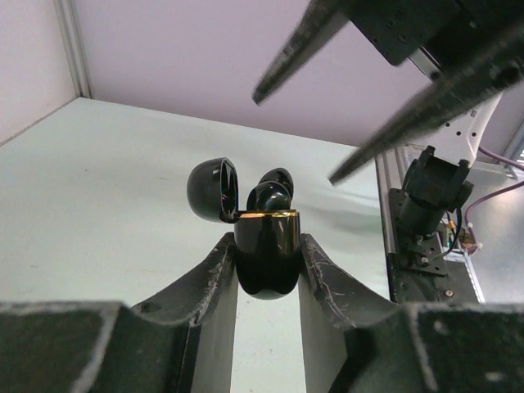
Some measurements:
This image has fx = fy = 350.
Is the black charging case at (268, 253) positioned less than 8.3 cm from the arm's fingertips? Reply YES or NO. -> YES
